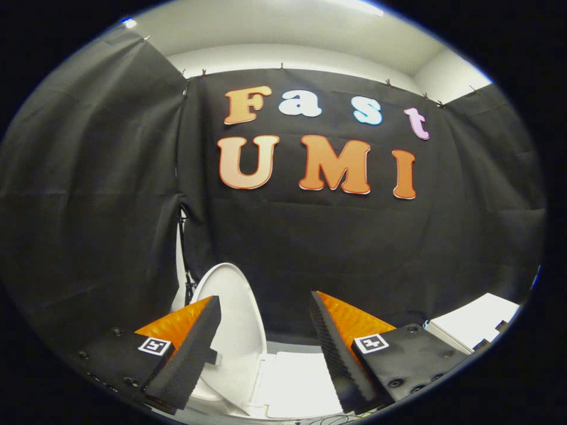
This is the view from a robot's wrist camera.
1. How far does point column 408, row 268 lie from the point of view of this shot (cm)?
Approximately 100.5 cm.
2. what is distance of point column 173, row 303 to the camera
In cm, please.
Approximately 105.2 cm.
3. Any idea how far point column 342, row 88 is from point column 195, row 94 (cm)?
Approximately 102.3 cm.
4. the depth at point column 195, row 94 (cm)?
Approximately 101.0 cm.
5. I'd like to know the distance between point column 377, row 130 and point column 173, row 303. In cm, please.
Approximately 189.8 cm.
